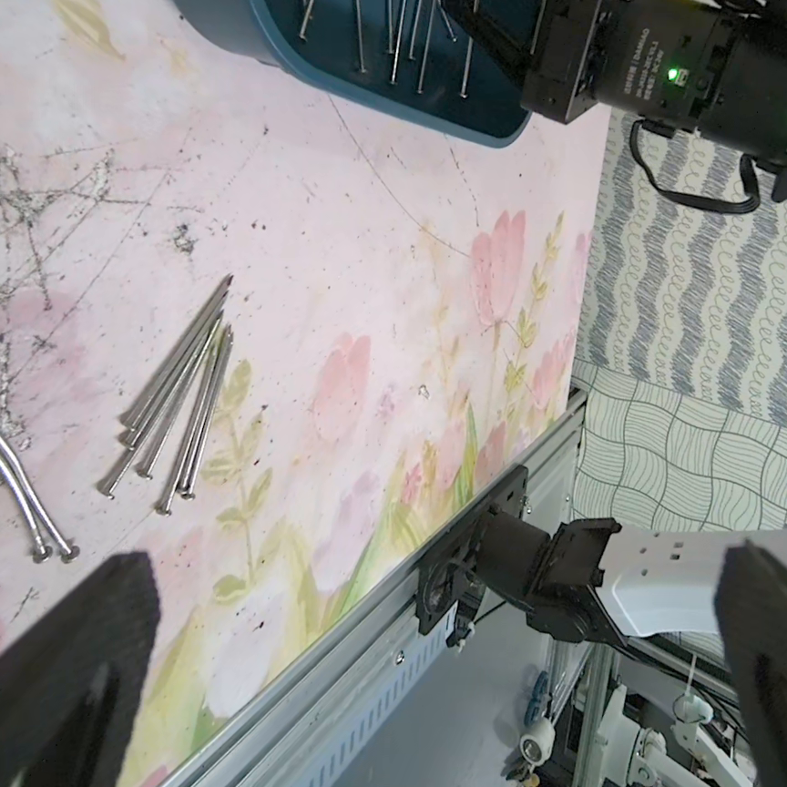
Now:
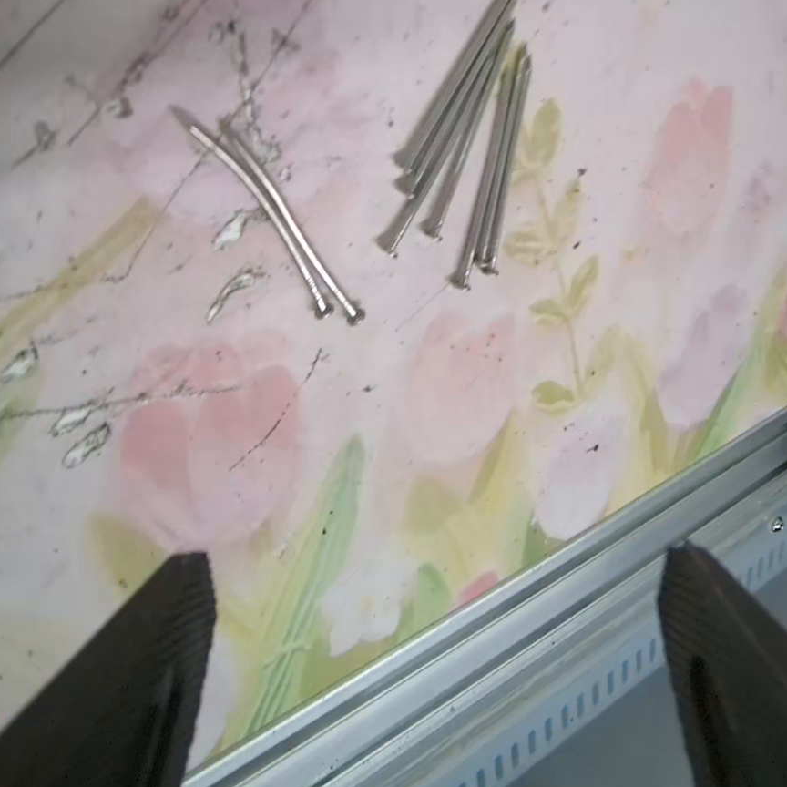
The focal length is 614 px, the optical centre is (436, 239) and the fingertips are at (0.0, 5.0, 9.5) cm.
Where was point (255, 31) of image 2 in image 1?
[20, 338]
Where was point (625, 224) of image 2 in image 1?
[293, 440]
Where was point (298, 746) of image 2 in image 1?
out of view
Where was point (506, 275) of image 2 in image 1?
[200, 495]
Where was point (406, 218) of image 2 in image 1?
[124, 463]
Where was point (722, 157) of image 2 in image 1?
[362, 382]
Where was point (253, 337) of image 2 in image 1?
out of view
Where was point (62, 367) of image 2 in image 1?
out of view
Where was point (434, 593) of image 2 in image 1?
out of view
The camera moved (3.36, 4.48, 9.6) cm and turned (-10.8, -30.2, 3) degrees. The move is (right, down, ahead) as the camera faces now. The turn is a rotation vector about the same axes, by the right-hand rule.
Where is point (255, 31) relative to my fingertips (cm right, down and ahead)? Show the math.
Match in image 1: (20, 338)
Lens distortion: small, but non-square pixels can throw off triangulation
Estimated depth ≈ 17.0 cm
Right of the camera ≈ -5.0 cm
Down from the camera ≈ -5.4 cm
Offset = (right, down, depth) − fingertips = (-5.0, -5.4, 17.0) − (0.0, 5.0, 9.5) = (-5.0, -10.4, 7.5) cm
Between the fingers? no
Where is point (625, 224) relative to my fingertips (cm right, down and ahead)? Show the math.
Match in image 1: (293, 440)
Lens distortion: small, but non-square pixels can throw off triangulation
Estimated depth ≈ 26.4 cm
Right of the camera = (x − centre x) × depth / focal length = (625 − 436) × 26.4 / 614 = 8.1 cm
Down from the camera = (y − centre y) × depth / focal length = (224 − 239) × 26.4 / 614 = -0.6 cm
Offset = (right, down, depth) − fingertips = (8.1, -0.6, 26.4) − (0.0, 5.0, 9.5) = (8.1, -5.6, 16.9) cm
Between the fingers? no
